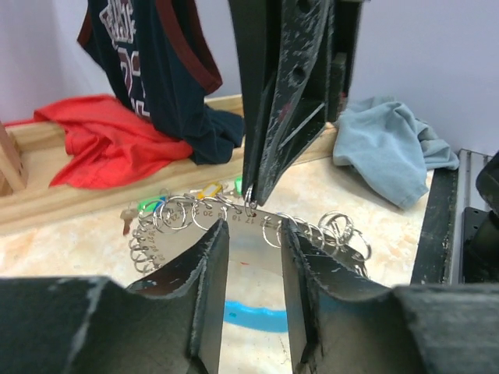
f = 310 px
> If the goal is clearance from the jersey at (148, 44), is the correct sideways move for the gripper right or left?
right
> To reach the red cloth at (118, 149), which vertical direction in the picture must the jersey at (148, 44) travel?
down
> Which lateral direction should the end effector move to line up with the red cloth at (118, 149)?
left
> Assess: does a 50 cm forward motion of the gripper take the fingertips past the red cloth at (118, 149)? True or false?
true
